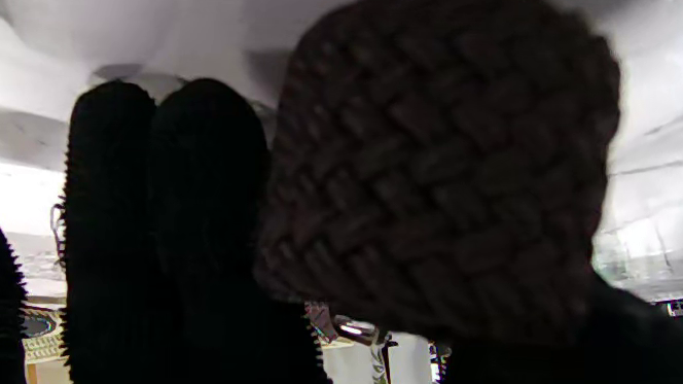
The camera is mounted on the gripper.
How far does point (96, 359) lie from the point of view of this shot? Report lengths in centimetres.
8.4 centimetres.

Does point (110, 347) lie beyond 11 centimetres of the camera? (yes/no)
No.

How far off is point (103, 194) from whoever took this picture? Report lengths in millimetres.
88 millimetres.

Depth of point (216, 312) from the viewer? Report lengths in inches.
3.3 inches.

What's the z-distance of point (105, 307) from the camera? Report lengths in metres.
0.085 metres.

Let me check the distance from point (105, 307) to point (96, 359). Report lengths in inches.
0.3 inches.

